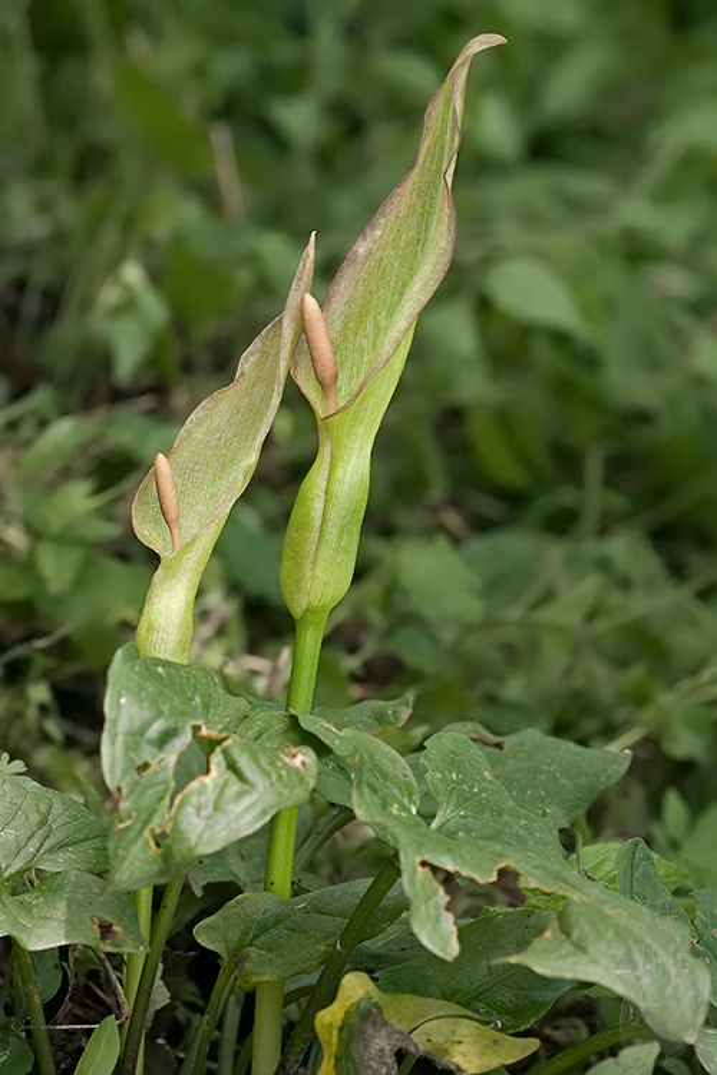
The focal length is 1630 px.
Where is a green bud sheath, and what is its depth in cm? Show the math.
Pixel: (372, 353)
Edges: (294, 615), (475, 39)
Apparent size = sqrt((475 - 294)^2 + (615 - 39)^2) = 604 px
Actual size: about 19.0 cm
Distance = focal length * actual size / apparent size = 1630 * 19.0 / 604 = 51.3 cm
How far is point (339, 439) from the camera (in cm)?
51.3
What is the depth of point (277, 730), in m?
0.48
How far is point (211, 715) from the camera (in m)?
0.48
